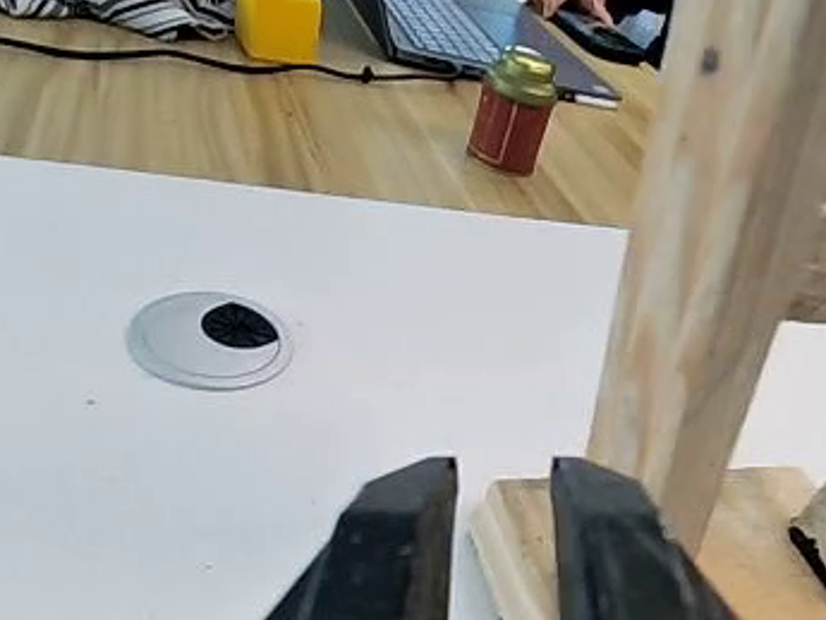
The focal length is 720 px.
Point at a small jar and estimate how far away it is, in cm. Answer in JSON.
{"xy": [520, 94], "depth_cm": 50.7}
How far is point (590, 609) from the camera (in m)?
0.067
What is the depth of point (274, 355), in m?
0.295
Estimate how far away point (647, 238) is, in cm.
14.9
